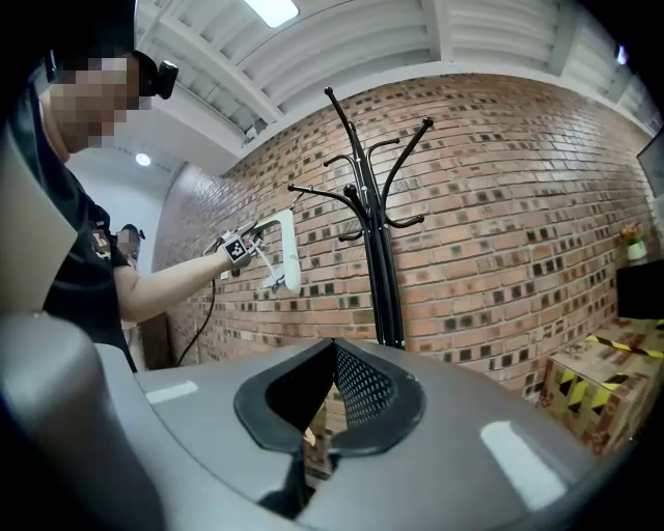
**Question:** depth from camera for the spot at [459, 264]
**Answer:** 17.7 inches

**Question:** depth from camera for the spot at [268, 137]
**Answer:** 41.9 inches

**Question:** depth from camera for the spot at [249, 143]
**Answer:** 47.3 inches

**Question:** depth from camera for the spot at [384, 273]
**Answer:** 12.1 inches

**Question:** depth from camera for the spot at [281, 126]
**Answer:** 39.7 inches

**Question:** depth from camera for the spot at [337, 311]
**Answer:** 24.2 inches

